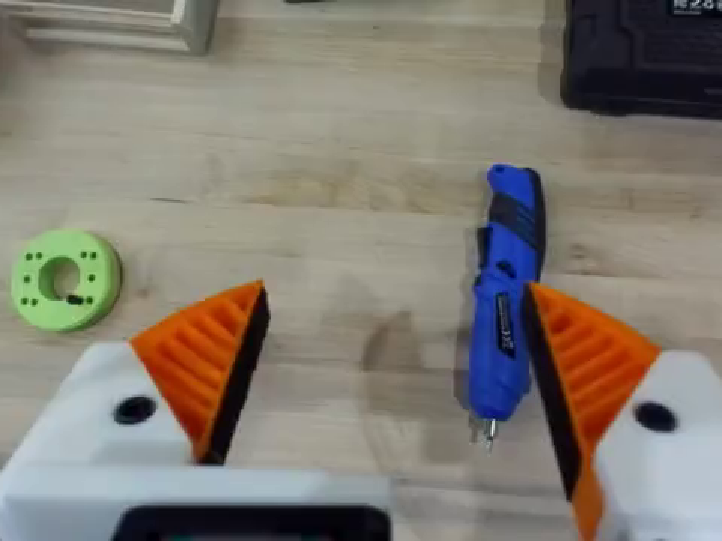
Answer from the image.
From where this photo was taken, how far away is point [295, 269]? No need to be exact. 480 millimeters
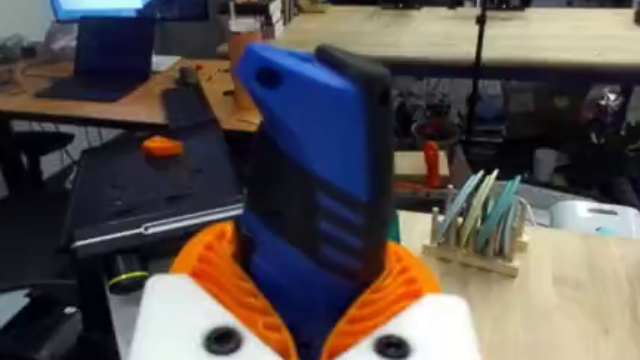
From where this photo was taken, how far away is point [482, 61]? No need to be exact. 2039 millimeters
